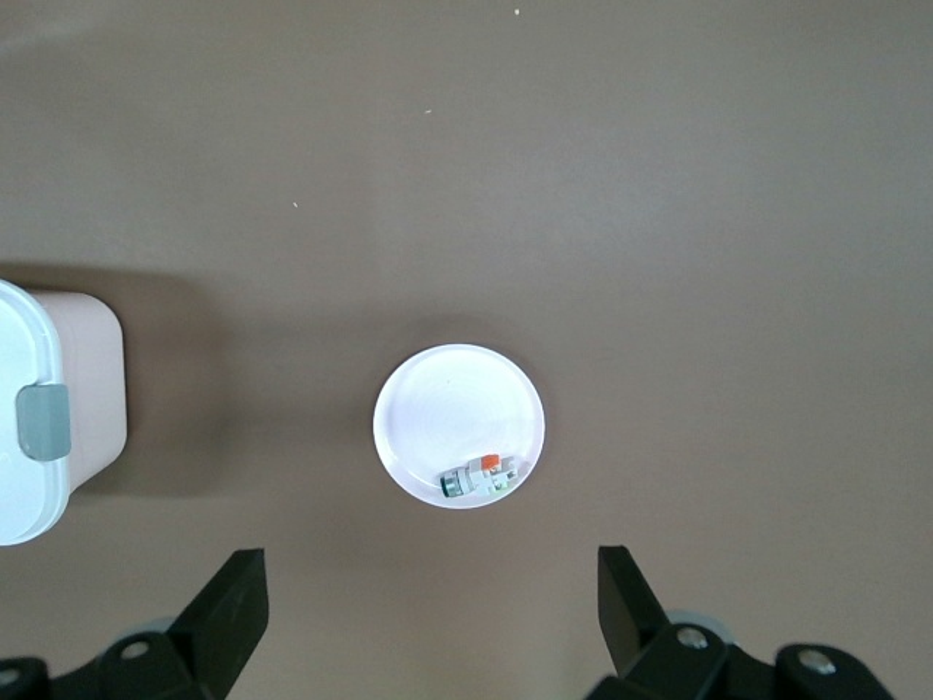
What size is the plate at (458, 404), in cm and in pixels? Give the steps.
Actual size ≈ 18.4 cm
Opposite edges: (373, 426), (544, 426)
Size in pixels = 544 − 373 = 171 px
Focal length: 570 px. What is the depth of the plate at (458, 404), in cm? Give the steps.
Distance = focal length × actual size ÷ size in pixels = 570 × 18.4 ÷ 171 = 61.3 cm
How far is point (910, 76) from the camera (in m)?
0.55
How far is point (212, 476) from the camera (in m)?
0.64
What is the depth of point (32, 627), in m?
0.68
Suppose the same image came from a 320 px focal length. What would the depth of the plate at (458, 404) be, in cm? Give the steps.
Distance = focal length × actual size ÷ size in pixels = 320 × 18.4 ÷ 171 = 34.4 cm
